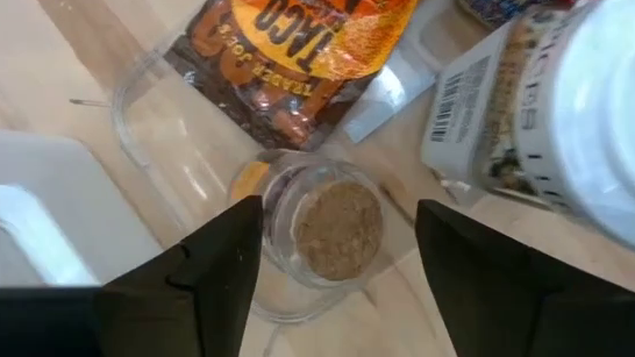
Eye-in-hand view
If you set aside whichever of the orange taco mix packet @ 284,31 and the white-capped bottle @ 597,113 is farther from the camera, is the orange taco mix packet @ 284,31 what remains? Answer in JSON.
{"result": "no"}
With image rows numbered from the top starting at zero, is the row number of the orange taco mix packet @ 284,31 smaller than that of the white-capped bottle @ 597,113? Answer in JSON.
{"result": "yes"}
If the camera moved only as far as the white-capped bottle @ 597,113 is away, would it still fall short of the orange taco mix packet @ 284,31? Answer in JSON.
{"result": "yes"}
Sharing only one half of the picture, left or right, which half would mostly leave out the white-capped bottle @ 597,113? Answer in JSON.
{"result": "left"}
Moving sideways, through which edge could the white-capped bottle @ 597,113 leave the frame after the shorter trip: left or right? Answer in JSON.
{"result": "right"}
